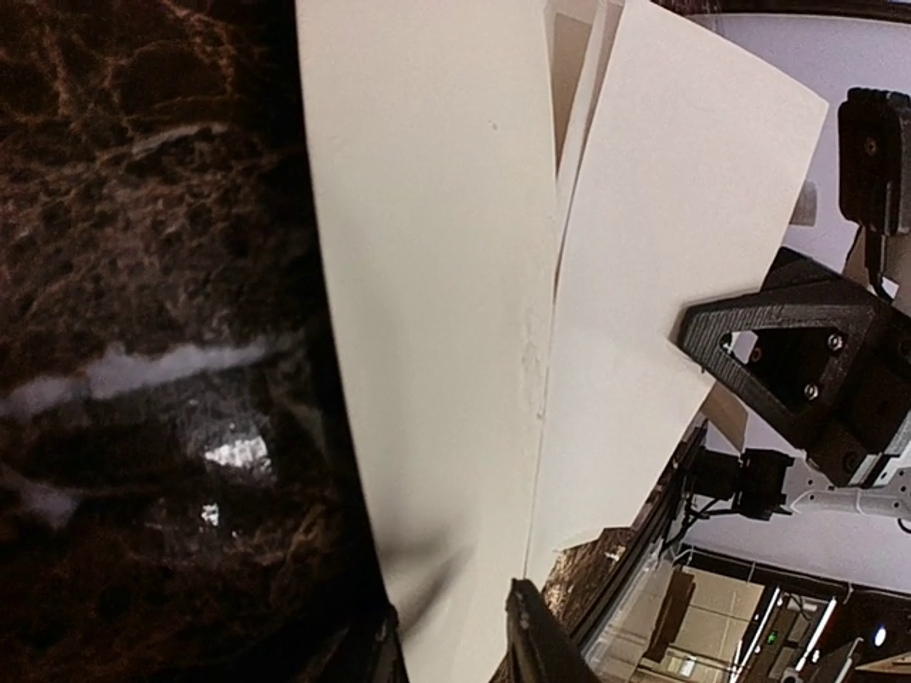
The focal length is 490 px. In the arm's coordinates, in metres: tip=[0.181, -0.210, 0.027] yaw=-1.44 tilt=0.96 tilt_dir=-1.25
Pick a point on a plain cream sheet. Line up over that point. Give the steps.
Plain cream sheet: at (703, 135)
Going straight down, the gripper lands at: (402, 576)
Gap right in the image ≈ 0.091 m
Gap up in the image ≈ 0.102 m
Image right, in the arm's axes = (cos(yaw), sin(yaw)) = (cos(-1.44), sin(-1.44)) = (0.130, -0.991)
Image up, in the arm's axes = (-sin(yaw), cos(yaw)) = (0.991, 0.130)
Move = gap right · image right + gap up · image up = 0.091 · (0.130, -0.991) + 0.102 · (0.991, 0.130) = (0.113, -0.077) m
New position = tip + move = (0.181, -0.210) + (0.113, -0.077) = (0.294, -0.287) m
Length of the move = √(0.113² + (-0.077)²) = 0.137 m
Already lined up (within 0.02 m)? 0.137 ≥ 0.02, so no
